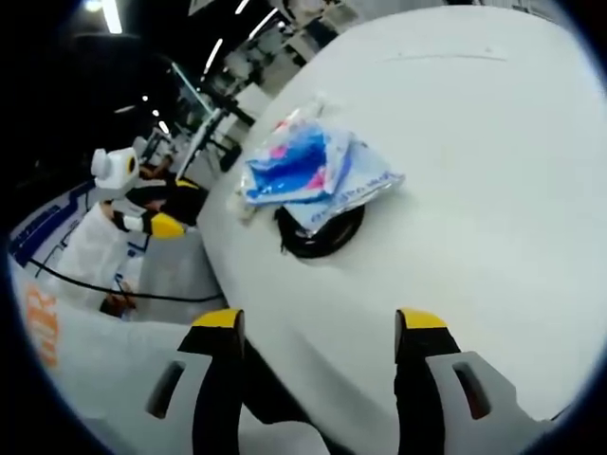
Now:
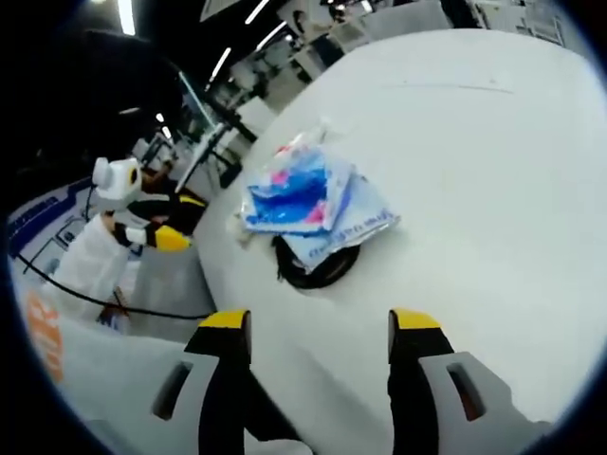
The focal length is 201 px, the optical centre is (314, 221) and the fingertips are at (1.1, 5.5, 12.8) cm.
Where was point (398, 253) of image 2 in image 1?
[402, 217]
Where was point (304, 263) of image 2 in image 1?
[307, 228]
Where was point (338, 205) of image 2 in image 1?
[339, 170]
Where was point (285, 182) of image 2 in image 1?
[284, 155]
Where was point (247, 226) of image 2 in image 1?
[247, 200]
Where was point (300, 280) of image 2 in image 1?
[303, 249]
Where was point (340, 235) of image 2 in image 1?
[342, 197]
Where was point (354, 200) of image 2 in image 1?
[355, 165]
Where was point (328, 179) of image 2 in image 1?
[327, 144]
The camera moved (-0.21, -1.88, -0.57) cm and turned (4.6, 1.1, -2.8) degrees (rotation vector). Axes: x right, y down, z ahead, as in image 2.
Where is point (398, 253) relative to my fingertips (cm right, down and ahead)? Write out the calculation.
In image 1: (402, 217)
Lens distortion: too large to triangulate
Estimated depth ≈ 18.2 cm
Right of the camera ≈ 8.2 cm
Down from the camera ≈ 3.2 cm
Offset = (right, down, depth) − fingertips = (8.2, 3.2, 18.2) − (1.1, 5.5, 12.8) = (7.1, -2.3, 5.4) cm
Between the fingers? no
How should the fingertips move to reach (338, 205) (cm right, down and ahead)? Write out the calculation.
In image 1: (339, 170)
Lens distortion: too large to triangulate
Estimated depth ≈ 21.4 cm
Right of the camera = (x − centre x) × depth ÷ focal length = (338 − 314) × 21.4 ÷ 201 = 2.6 cm
Down from the camera = (y − centre y) × depth ÷ focal length = (205 − 221) × 21.4 ÷ 201 = -1.7 cm
Offset = (right, down, depth) − fingertips = (2.6, -1.7, 21.4) − (1.1, 5.5, 12.8) = (1.5, -7.2, 8.6) cm
Between the fingers? no
